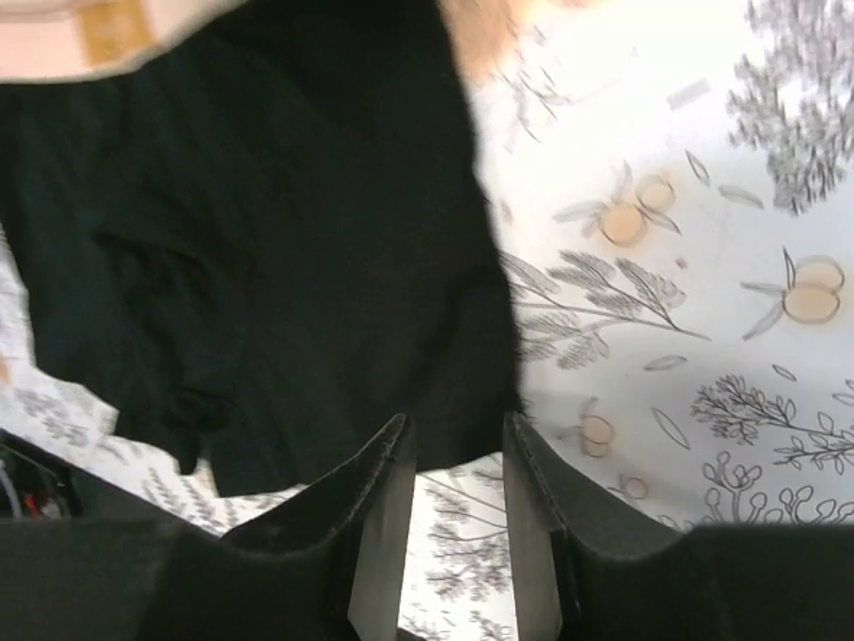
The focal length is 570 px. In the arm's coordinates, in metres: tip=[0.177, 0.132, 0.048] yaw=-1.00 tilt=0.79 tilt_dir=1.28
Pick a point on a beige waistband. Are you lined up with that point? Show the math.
Beige waistband: at (52, 39)
Spot straight below the gripper: (521, 387)
Gap right in the picture ≈ -0.240 m
Gap up in the picture ≈ 0.123 m
Picture right, in the arm's axes = (cos(yaw), sin(yaw)) = (cos(-1.00), sin(-1.00)) = (0.540, -0.841)
Picture up, in the arm's axes = (-sin(yaw), cos(yaw)) = (0.841, 0.540)
Move = gap right · picture right + gap up · picture up = -0.240 · (0.540, -0.841) + 0.123 · (0.841, 0.540) = (-0.026, 0.268) m
Goal = tip + move = (0.177, 0.132) + (-0.026, 0.268) = (0.151, 0.400) m
Length of the move = √((-0.026)² + 0.268²) = 0.269 m
Lined up (within 0.02 m)? 0.269 ≥ 0.02, so no
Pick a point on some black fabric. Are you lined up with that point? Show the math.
Black fabric: at (246, 223)
Spot straight below the gripper: (521, 387)
Gap right in the picture ≈ -0.118 m
Gap up in the picture ≈ 0.045 m
Picture right, in the arm's axes = (cos(yaw), sin(yaw)) = (cos(-1.00), sin(-1.00)) = (0.540, -0.841)
Picture up, in the arm's axes = (-sin(yaw), cos(yaw)) = (0.841, 0.540)
Move = gap right · picture right + gap up · picture up = -0.118 · (0.540, -0.841) + 0.045 · (0.841, 0.540) = (-0.026, 0.124) m
Goal = tip + move = (0.177, 0.132) + (-0.026, 0.124) = (0.151, 0.256) m
Length of the move = √((-0.026)² + 0.124²) = 0.127 m
Lined up (within 0.02 m)? 0.127 ≥ 0.02, so no
